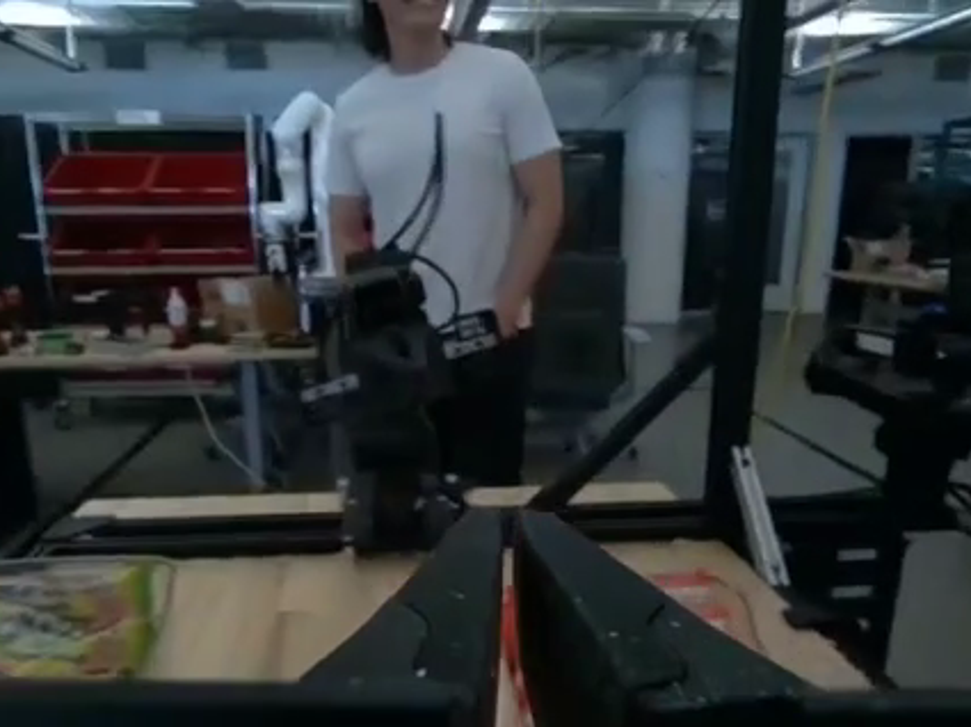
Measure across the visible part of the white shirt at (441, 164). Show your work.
True span ≈ 38.7 cm
Endpoints: (334, 119), (519, 197)
Span in pixels = sqrt((519 - 334)^2 + (197 - 119)^2) = 201 px
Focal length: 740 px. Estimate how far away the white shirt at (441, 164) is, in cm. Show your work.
Distance from the camera = focal length * true span / span in pixels = 740 * 38.7 / 201 = 142.5 cm
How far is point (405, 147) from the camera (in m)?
1.364
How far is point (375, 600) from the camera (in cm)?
70.5
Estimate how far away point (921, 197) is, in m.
4.670
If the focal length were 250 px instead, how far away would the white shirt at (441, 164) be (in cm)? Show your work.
Distance from the camera = focal length * true span / span in pixels = 250 * 38.7 / 201 = 48.1 cm
